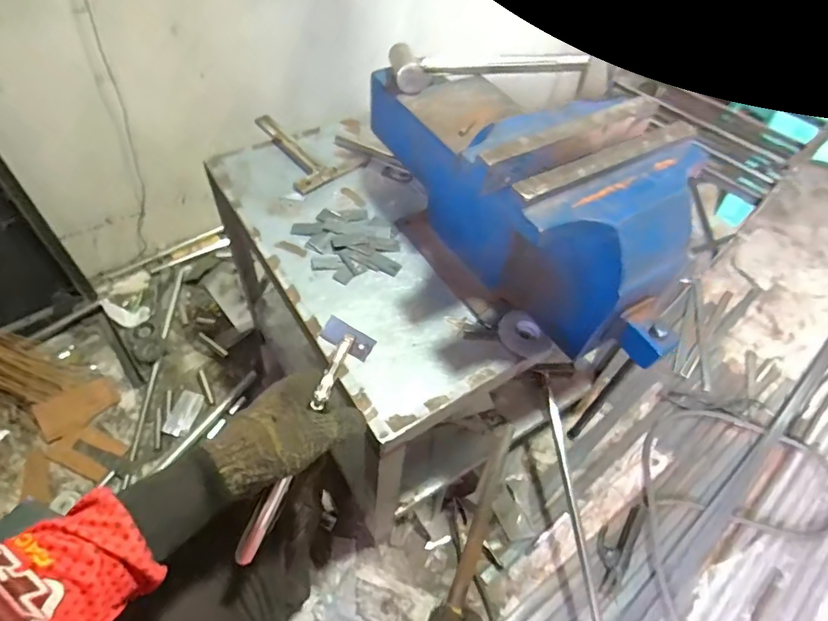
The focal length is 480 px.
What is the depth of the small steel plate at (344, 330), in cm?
44.8
